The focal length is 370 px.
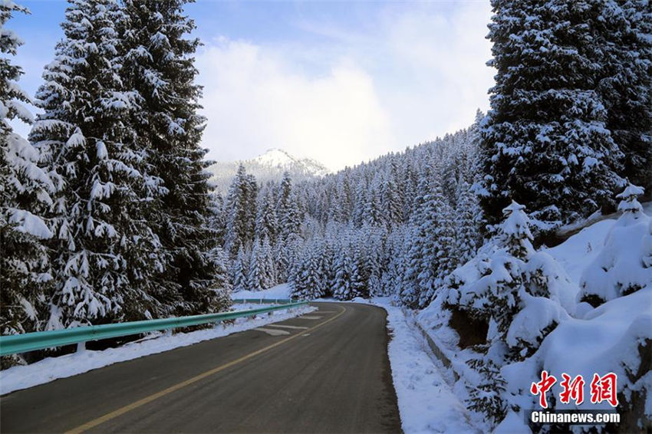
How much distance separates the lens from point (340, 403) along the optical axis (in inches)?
225

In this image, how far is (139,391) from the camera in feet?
18.7

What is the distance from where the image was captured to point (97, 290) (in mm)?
10805

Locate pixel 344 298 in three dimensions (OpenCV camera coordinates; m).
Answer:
(3.22, 14.60, 65.56)

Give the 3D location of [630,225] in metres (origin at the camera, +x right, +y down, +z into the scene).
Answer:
(4.08, 0.11, 4.91)

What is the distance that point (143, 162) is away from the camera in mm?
11977

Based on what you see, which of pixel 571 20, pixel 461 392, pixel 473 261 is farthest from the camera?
pixel 571 20

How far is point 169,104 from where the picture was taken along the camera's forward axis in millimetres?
15539

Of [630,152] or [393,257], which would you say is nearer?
[630,152]

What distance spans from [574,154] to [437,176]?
69.4ft

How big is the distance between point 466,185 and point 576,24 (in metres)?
28.8

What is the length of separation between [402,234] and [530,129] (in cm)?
5336

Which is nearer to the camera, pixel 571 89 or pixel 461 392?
pixel 461 392

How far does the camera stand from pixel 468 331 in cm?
1035

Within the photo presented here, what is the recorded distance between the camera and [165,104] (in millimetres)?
15406

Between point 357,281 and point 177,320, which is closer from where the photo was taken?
point 177,320

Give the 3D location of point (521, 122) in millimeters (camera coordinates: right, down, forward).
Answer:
(8098, -3914, 15156)

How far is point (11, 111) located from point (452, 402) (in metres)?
10.5

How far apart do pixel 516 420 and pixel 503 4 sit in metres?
17.9

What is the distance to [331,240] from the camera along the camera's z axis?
77125 millimetres

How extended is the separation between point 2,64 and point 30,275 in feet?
15.1

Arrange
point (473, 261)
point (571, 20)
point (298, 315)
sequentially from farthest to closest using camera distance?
1. point (298, 315)
2. point (571, 20)
3. point (473, 261)

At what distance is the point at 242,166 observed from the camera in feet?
255
